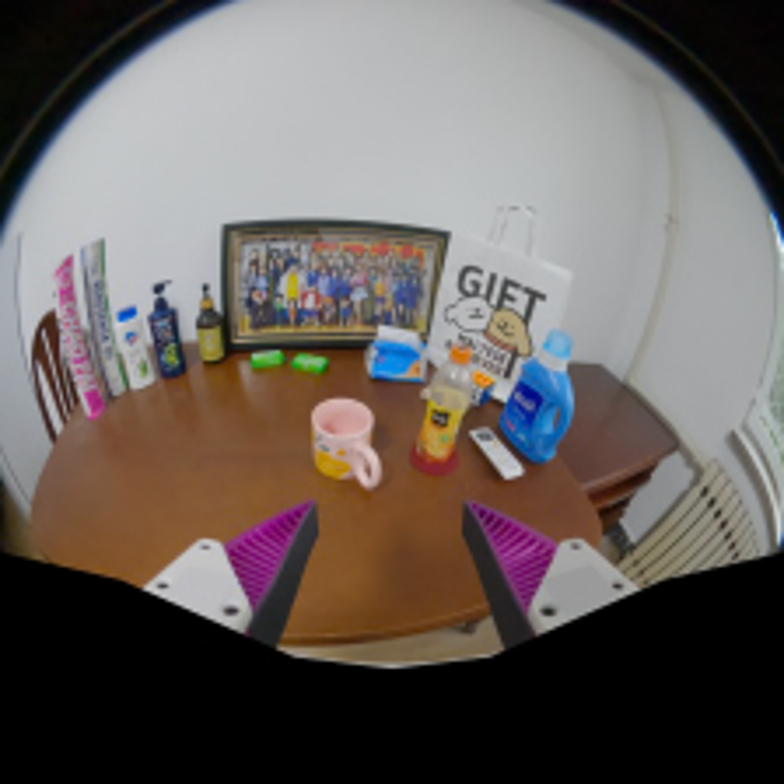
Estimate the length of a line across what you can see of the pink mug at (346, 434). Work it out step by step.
True size ≈ 15.0 cm
Opposite edges: (346, 400), (346, 477)
Apparent size = 477 − 400 = 77 px
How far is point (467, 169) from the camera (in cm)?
84.1
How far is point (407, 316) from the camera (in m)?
1.034
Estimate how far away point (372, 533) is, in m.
0.481
